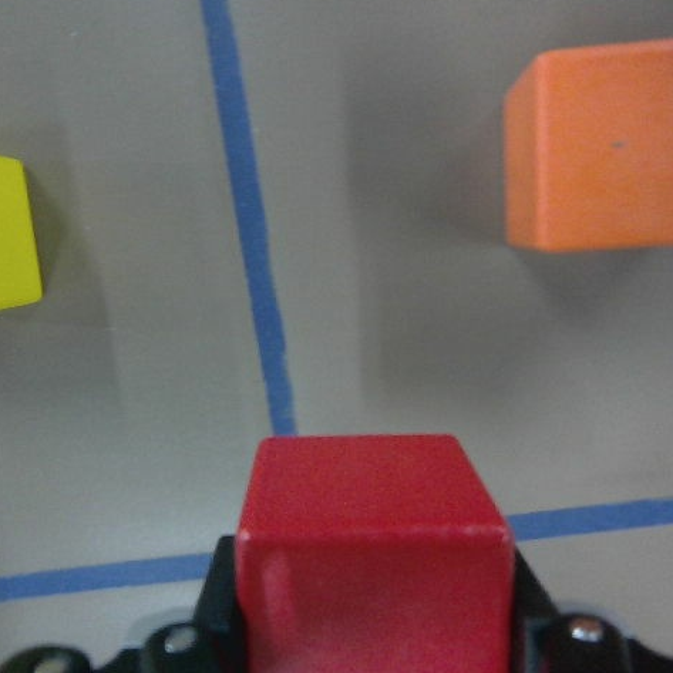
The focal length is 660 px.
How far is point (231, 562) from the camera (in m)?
0.141
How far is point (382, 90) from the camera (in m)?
0.211
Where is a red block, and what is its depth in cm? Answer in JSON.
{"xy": [374, 545], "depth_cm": 11.7}
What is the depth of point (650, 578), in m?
0.226
